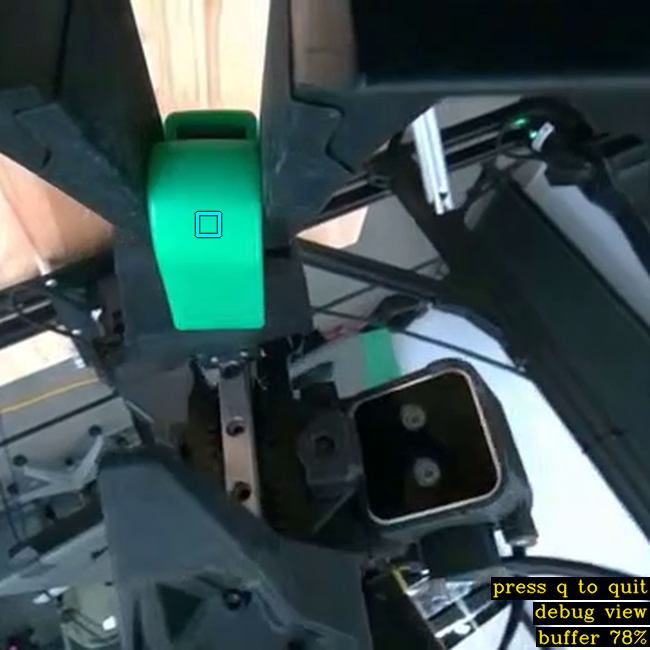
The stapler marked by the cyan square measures 18mm across.
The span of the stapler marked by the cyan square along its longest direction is 38mm.
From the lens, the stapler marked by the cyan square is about 88mm away.
